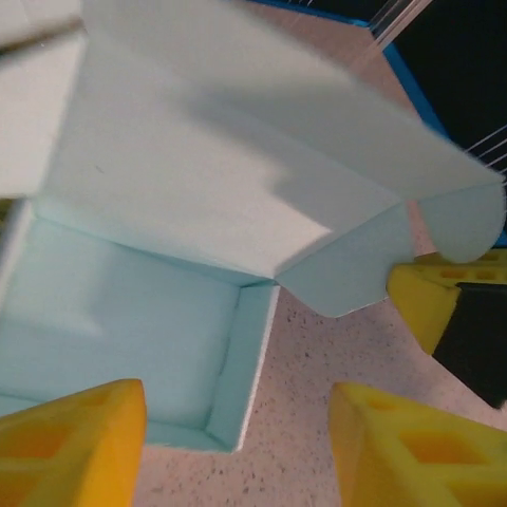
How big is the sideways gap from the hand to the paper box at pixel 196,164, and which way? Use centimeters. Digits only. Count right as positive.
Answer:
-1.7
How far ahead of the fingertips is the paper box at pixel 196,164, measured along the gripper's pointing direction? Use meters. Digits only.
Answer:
0.101
